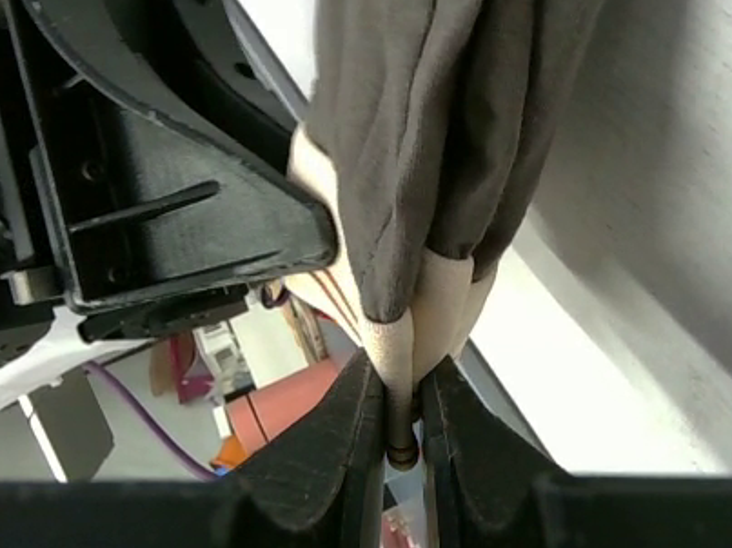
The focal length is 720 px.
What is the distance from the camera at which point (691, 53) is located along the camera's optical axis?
0.106 meters

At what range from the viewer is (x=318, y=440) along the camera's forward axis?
93 mm

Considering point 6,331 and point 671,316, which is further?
point 6,331

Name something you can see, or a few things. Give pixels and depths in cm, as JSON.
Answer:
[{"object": "waistband", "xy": [444, 302], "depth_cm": 12.3}]

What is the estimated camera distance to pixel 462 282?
12.2 centimetres

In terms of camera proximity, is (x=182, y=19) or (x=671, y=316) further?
(x=182, y=19)

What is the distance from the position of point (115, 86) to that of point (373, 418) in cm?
11.8

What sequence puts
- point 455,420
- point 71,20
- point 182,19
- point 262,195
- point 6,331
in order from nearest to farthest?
point 455,420 < point 262,195 < point 71,20 < point 182,19 < point 6,331

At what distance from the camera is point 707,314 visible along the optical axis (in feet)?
0.421

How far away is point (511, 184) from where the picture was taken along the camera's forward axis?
122 millimetres

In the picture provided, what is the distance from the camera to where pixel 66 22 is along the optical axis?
185 mm

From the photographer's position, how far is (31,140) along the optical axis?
211 millimetres

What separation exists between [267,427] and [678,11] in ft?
2.471

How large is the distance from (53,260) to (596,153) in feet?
0.502

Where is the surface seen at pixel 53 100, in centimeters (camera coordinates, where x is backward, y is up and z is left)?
(-19.9, 4.8, 8.5)

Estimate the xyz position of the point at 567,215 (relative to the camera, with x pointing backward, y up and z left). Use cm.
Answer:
(-16.5, 1.4, -4.7)

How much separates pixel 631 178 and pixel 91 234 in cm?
14.3

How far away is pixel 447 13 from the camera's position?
0.330ft
